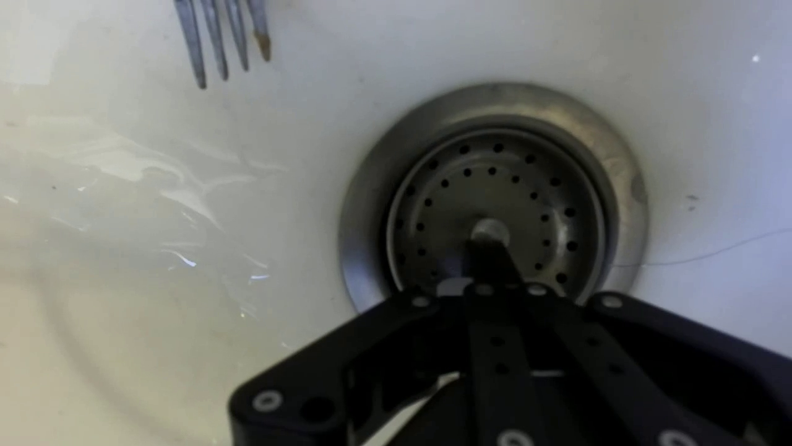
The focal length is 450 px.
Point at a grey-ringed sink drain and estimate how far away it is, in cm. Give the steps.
Location: (502, 161)
Edge pixels: (345, 201), (643, 188)
Span in pixels = sqrt((643 - 345)^2 + (201 - 188)^2) = 298 px
Real span: about 10.4 cm
Depth = focal length * real span / span in pixels = 450 * 10.4 / 298 = 15.7 cm
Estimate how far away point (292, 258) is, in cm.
16.2
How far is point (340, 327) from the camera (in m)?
0.11
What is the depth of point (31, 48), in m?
0.14
